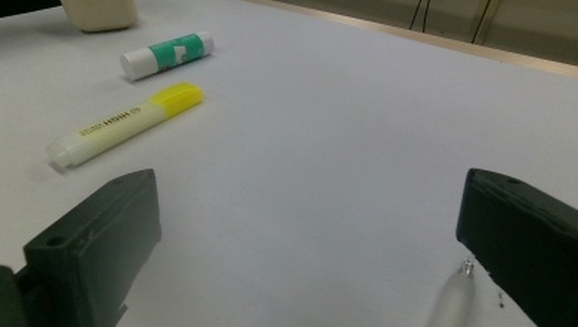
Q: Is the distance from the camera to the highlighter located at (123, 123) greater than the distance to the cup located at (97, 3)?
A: No.
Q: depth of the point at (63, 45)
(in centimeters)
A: 37.1 cm.
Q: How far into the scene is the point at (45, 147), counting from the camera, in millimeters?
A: 228 mm.
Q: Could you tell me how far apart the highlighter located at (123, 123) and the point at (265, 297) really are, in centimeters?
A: 16.3 cm.
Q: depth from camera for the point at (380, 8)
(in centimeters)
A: 139.0 cm.
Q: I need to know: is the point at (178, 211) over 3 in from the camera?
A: Yes.
